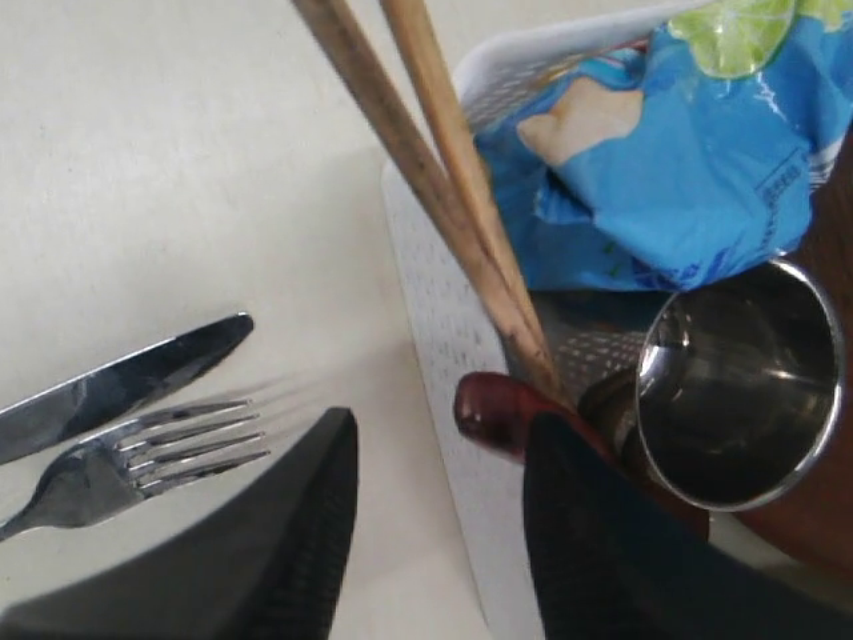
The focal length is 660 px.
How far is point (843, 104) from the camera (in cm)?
14.6
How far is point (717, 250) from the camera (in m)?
0.14
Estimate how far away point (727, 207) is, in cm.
13.3
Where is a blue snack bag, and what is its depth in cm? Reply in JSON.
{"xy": [680, 159], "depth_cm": 13.2}
